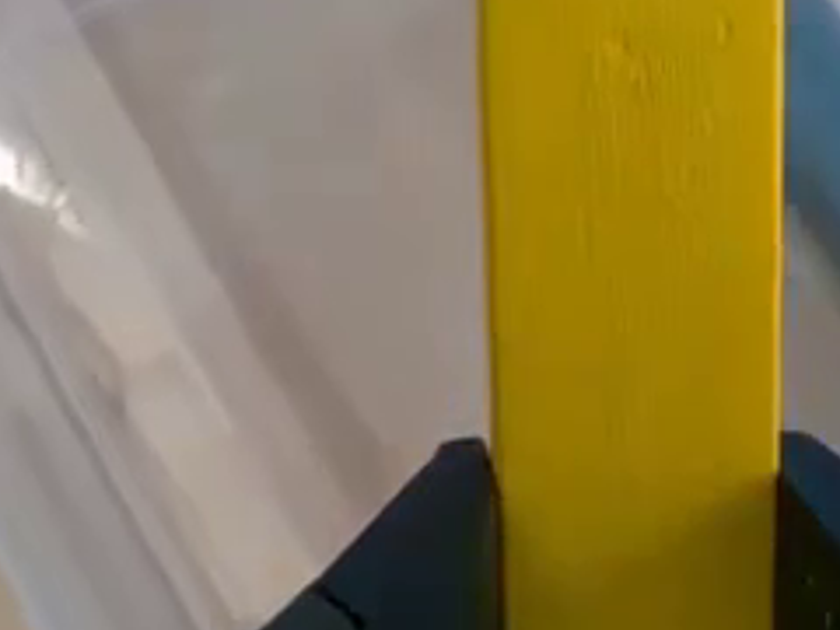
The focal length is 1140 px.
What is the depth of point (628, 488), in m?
0.09
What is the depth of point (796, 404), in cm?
19.9
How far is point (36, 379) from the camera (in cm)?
19.0
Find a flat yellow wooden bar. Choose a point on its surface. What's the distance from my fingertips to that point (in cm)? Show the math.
Where the fingertips would meet: at (623, 486), depth: about 10.9 cm
Flat yellow wooden bar: at (635, 323), depth: about 9.1 cm
Forward = object depth - fingertip depth = 9.1 - 10.9 = -1.8 cm
Right of the fingertips: about -0.1 cm
Down from the fingertips: about -1.6 cm
Straight-line distance = sqrt(forward^2 + right^2 + down^2) = sqrt((-1.8)^2 + (-0.1)^2 + (-1.6)^2) = 2.4 cm
